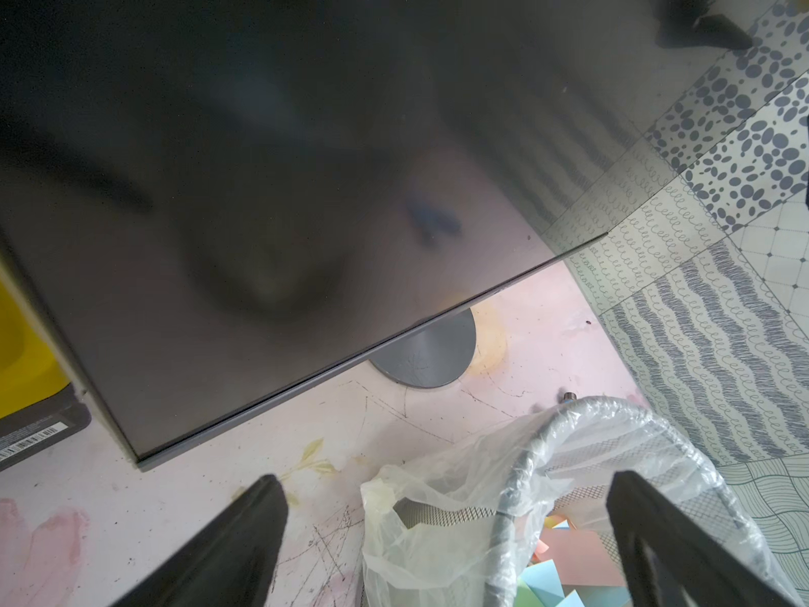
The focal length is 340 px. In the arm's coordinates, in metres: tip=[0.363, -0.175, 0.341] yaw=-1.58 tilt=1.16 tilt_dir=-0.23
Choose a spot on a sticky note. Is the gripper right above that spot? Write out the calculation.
Sticky note: pixel (585, 566)
Spot straight below the gripper: (299, 551)
Error right in the image ≈ 0.206 m
Error up in the image ≈ -0.013 m
Image right, in the arm's axes = (cos(yaw), sin(yaw)) = (cos(-1.58), sin(-1.58)) = (-0.009, -1.000)
Image up, in the arm's axes = (-sin(yaw), cos(yaw)) = (1.000, -0.009)
Move = error right · image right + error up · image up = 0.206 · (-0.009, -1.000) + (-0.013) · (1.000, -0.009) = (-0.015, -0.206) m
New position = tip + move = (0.363, -0.175) + (-0.015, -0.206) = (0.348, -0.381) m
Distance to move = √((-0.015)² + (-0.206)²) = 0.207 m
Lined up (within 0.02 m)? 0.207 ≥ 0.02, so no
